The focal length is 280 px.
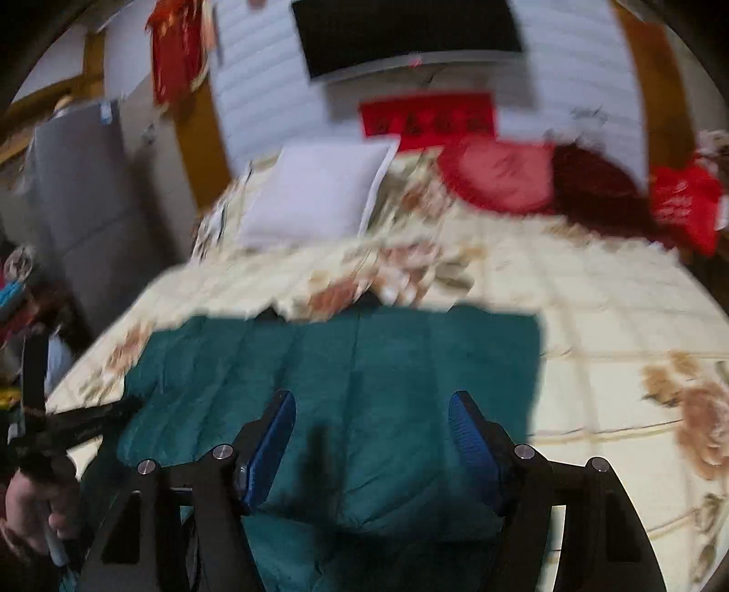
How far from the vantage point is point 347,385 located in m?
0.18

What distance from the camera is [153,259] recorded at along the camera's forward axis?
46.90 inches

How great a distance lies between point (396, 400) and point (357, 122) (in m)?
1.04

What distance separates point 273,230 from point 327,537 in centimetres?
73.6

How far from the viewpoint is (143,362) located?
0.922 feet

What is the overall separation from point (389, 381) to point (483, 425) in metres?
0.10

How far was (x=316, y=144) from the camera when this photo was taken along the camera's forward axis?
0.74 m

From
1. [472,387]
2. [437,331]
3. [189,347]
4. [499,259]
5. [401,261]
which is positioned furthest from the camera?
[401,261]

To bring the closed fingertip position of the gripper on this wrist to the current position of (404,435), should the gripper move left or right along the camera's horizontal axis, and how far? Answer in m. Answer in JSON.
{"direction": "right", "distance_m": 0.021}

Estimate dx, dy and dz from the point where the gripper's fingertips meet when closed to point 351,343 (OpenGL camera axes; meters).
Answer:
(-0.012, 0.022, -0.081)

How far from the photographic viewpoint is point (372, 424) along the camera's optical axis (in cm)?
15.9

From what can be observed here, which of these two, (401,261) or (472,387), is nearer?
(472,387)

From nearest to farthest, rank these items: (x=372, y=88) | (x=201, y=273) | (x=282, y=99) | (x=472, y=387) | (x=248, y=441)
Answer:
(x=248, y=441) → (x=472, y=387) → (x=201, y=273) → (x=372, y=88) → (x=282, y=99)

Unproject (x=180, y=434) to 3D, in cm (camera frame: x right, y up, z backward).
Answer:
(-15.7, -9.4, -18.6)

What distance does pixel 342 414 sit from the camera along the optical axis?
0.17 meters

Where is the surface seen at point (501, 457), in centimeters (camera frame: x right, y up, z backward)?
(4.0, -3.9, -6.9)

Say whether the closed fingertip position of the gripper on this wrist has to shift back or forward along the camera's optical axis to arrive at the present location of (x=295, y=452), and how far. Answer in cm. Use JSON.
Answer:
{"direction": "forward", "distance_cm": 2.5}

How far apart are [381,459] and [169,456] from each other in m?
0.18

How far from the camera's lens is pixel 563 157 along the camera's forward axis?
2.100 ft

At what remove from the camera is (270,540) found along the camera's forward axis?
0.13 m

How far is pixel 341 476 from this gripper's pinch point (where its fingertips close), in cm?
5.2

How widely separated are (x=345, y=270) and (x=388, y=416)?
0.37m

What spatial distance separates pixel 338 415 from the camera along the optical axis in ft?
0.55

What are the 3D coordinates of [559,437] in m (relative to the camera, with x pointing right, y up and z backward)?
(0.153, -0.090, -0.171)

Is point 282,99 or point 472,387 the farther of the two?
point 282,99

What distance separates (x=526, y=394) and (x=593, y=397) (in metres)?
0.10

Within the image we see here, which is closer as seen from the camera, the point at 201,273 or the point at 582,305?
the point at 582,305
